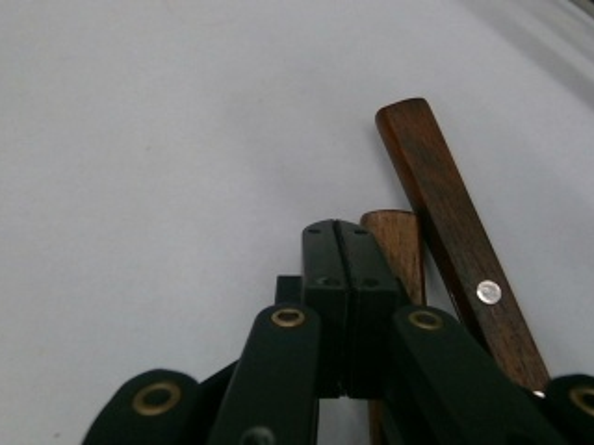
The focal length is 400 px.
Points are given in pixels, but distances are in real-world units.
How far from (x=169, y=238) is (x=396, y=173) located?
7.0cm

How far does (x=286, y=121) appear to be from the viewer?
0.427ft

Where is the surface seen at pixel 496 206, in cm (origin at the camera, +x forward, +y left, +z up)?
(11.7, -5.8, 0.5)

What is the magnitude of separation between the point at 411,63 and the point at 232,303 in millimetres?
98

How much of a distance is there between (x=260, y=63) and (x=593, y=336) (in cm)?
12.7

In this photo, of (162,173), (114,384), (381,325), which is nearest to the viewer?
(381,325)

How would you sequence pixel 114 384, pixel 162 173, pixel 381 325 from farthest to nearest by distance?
pixel 162 173 → pixel 114 384 → pixel 381 325

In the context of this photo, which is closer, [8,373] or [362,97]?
[8,373]

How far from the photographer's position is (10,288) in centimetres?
11.4

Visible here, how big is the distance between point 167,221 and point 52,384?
0.052 meters

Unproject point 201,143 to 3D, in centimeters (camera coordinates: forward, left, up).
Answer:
(12.8, 3.0, 2.5)

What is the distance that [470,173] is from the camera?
12.1 centimetres

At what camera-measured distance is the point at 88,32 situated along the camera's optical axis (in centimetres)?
14.7

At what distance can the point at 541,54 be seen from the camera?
13.5 cm

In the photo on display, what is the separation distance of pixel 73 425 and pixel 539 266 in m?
0.129

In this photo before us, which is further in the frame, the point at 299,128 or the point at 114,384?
the point at 299,128

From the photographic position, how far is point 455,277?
86 millimetres

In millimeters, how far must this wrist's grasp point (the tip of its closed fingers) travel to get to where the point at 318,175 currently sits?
23

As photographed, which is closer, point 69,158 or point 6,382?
point 6,382

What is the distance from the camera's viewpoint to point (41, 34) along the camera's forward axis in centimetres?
14.8

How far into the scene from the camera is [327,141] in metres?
0.127

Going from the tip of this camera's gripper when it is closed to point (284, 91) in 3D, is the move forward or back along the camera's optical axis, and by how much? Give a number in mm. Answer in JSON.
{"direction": "forward", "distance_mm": 22}

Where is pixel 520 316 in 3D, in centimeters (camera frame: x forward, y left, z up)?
(7.8, -4.3, -1.8)

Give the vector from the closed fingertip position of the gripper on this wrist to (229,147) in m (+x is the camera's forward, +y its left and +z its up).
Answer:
(0.015, 0.029, 0.030)

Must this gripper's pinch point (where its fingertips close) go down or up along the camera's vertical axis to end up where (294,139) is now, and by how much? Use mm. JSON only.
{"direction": "up", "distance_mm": 33}

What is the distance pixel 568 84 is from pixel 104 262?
0.508 ft

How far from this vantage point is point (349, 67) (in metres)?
0.137
